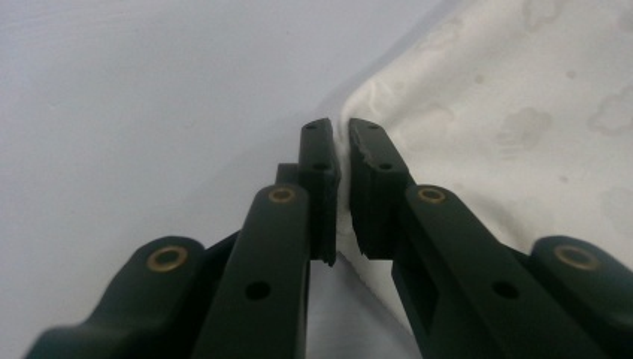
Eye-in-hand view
the bare pale-blue table cover seen at x=148, y=90 z-depth: 4.5 in.
depth of the spot at x=335, y=311: 3.9 in.
sensor-to-spot at x=178, y=44 distance: 4.7 in.
the spot at x=578, y=168 z distance from camera: 4.5 in.
